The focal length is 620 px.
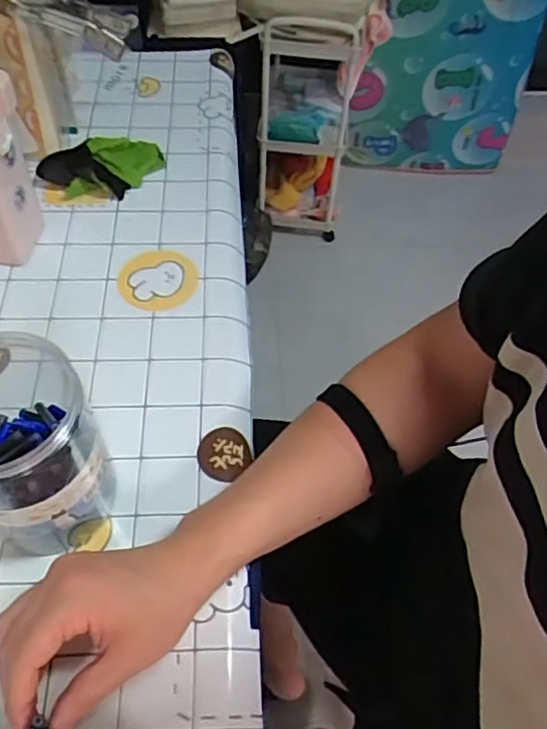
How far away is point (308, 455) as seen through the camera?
45.4 cm

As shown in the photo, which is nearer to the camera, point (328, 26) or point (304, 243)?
point (328, 26)

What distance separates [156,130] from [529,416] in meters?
0.605

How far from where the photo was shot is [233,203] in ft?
2.340

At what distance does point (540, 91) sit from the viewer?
1.901 m

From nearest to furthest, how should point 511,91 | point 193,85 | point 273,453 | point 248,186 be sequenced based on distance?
point 273,453, point 193,85, point 248,186, point 511,91

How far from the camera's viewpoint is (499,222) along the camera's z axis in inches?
75.75

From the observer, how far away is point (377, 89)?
1708mm

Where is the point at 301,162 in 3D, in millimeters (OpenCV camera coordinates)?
(78, -554, 1681)

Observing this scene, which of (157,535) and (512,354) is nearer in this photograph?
(512,354)

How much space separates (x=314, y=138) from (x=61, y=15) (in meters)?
1.036

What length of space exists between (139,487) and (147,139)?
0.459 m

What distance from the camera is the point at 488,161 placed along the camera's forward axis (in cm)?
196.1

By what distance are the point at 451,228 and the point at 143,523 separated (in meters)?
1.620

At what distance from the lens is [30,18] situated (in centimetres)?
57.3

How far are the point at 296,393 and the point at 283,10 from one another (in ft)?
3.345

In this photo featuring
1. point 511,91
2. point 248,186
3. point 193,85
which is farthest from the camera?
point 511,91

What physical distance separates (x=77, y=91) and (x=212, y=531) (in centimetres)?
64.3

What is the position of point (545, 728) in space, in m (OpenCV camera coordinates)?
(0.137, 0.183, 0.321)

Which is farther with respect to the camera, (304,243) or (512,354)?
(304,243)

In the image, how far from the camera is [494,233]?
191.9 cm

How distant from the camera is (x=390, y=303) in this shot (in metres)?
1.906

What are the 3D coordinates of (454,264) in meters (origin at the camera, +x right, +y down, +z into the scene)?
(0.558, -0.311, 1.919)
